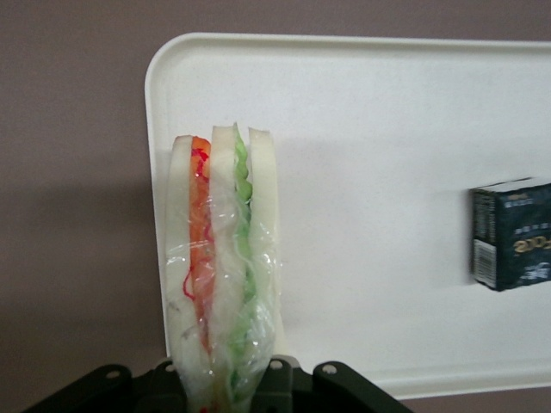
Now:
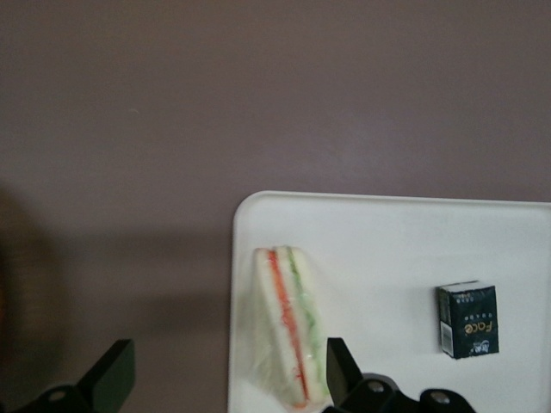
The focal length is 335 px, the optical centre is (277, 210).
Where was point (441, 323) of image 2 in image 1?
[475, 241]
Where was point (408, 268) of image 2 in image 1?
[429, 162]
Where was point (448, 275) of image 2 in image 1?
[489, 172]
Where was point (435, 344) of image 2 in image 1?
[463, 272]
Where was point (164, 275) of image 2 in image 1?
[45, 187]
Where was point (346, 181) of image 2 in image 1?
[330, 19]
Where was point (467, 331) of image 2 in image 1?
[519, 250]
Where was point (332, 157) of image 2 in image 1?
out of view
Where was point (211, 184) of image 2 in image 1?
[101, 28]
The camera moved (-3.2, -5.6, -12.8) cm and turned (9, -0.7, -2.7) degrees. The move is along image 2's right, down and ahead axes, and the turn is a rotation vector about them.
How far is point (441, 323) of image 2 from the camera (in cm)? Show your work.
Match in image 1: (475, 241)
Lens distortion: small
With the camera's turn undone = (475, 241) rotated by (-9, 0.7, 2.7) degrees = (484, 306)
Disparity in x = 484 - 441 = 43 px
Pixels from centre = 484 - 277 = 207 px
Depth = (focal length * move right - pixels from centre * move ahead) / disparity = (335 * (-3.2) - 207 * (-12.8)) / 43 = (-1072 - (-2649.6)) / 43 = 1577.6 / 43 = 36.7 cm
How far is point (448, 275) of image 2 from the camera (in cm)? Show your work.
Match in image 1: (489, 172)
Lens distortion: small
With the camera's turn undone = (489, 172) rotated by (-9, 0.7, 2.7) degrees = (494, 235)
Disparity in x = 494 - 448 = 46 px
Pixels from centre = 494 - 277 = 217 px
Depth = (focal length * move right - pixels from centre * move ahead) / disparity = (335 * (-3.2) - 217 * (-12.8)) / 46 = (-1072 - (-2777.6)) / 46 = 1705.6 / 46 = 37.1 cm
